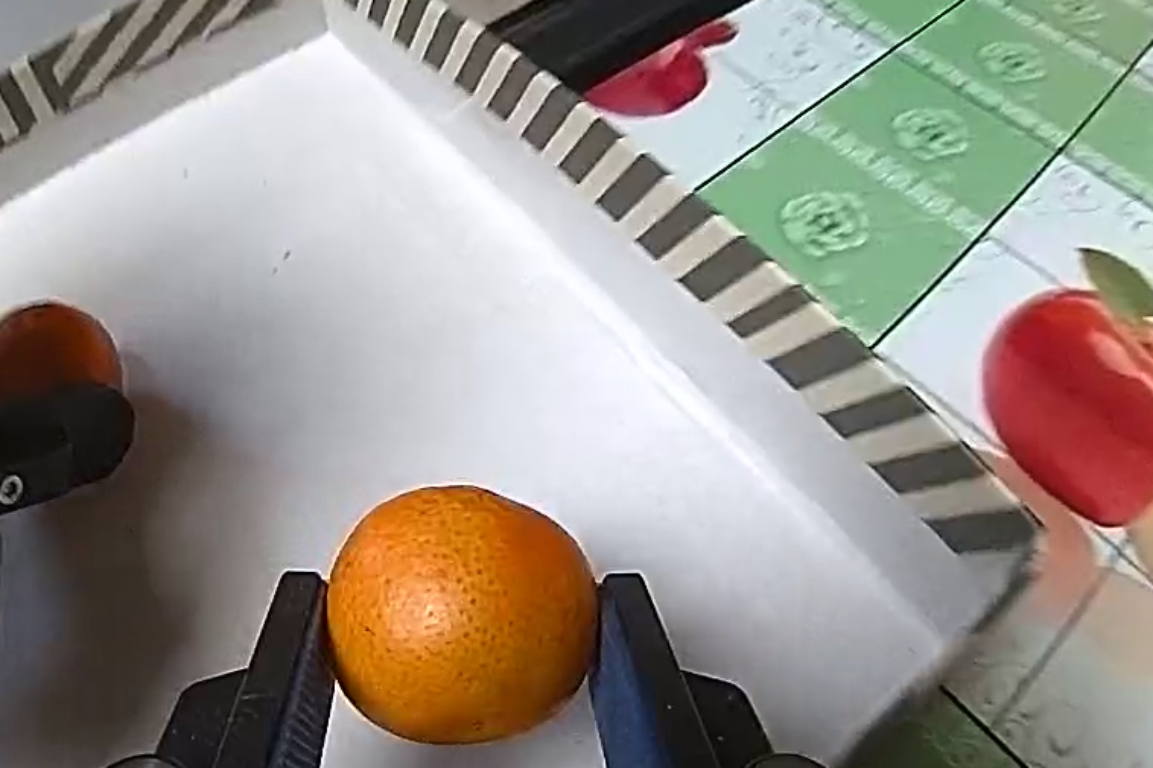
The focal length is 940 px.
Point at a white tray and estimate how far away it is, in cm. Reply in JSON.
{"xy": [364, 256], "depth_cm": 20.3}
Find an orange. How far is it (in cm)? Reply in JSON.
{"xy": [457, 599], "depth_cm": 10.5}
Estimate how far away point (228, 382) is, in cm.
18.8
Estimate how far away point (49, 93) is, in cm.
21.8
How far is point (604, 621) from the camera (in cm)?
11.4
